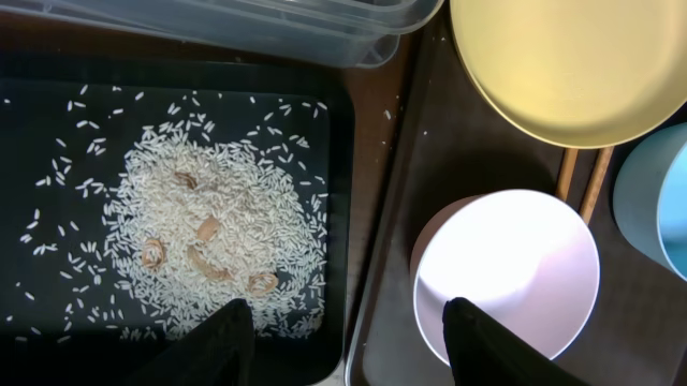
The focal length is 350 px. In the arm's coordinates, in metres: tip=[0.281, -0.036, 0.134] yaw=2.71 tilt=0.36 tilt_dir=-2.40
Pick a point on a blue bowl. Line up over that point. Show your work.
Blue bowl: pixel (649, 193)
Spot straight below the gripper: (314, 217)
Gap right in the image ≈ 0.212 m
Gap up in the image ≈ 0.018 m
Image right, in the arm's axes = (cos(yaw), sin(yaw)) = (cos(2.71), sin(2.71)) = (-0.908, 0.418)
Image up, in the arm's axes = (-sin(yaw), cos(yaw)) = (-0.418, -0.908)
Move = gap right * image right + gap up * image up = 0.212 * (-0.908, 0.418) + 0.018 * (-0.418, -0.908) = (-0.200, 0.072) m
Target = tip + move = (0.281, -0.036) + (-0.200, 0.072) = (0.081, 0.036) m
Length of the move = sqrt((-0.200)^2 + 0.072^2) = 0.213 m
Lined up before the move (within 0.02 m)? 0.213 >= 0.02, so no
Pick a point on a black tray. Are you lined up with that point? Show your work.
Black tray: pixel (44, 79)
Spot straight below the gripper: (314, 217)
Gap right in the image ≈ -0.157 m
Gap up in the image ≈ 0.084 m
Image right, in the arm's axes = (cos(yaw), sin(yaw)) = (cos(2.71), sin(2.71)) = (-0.908, 0.418)
Image up, in the arm's axes = (-sin(yaw), cos(yaw)) = (-0.418, -0.908)
Move = gap right * image right + gap up * image up = -0.157 * (-0.908, 0.418) + 0.084 * (-0.418, -0.908) = (0.107, -0.142) m
Target = tip + move = (0.281, -0.036) + (0.107, -0.142) = (0.388, -0.178) m
Length of the move = sqrt(0.107^2 + (-0.142)^2) = 0.178 m
Lined up (within 0.02 m)? 0.178 >= 0.02, so no
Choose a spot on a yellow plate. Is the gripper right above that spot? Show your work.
Yellow plate: pixel (575, 62)
Spot straight below the gripper: (314, 217)
Gap right in the image ≈ 0.178 m
Gap up in the image ≈ 0.105 m
Image right, in the arm's axes = (cos(yaw), sin(yaw)) = (cos(2.71), sin(2.71)) = (-0.908, 0.418)
Image up, in the arm's axes = (-sin(yaw), cos(yaw)) = (-0.418, -0.908)
Move = gap right * image right + gap up * image up = 0.178 * (-0.908, 0.418) + 0.105 * (-0.418, -0.908) = (-0.206, -0.021) m
Target = tip + move = (0.281, -0.036) + (-0.206, -0.021) = (0.075, -0.057) m
Length of the move = sqrt((-0.206)^2 + (-0.021)^2) = 0.207 m
Lined up (within 0.02 m)? 0.207 >= 0.02, so no
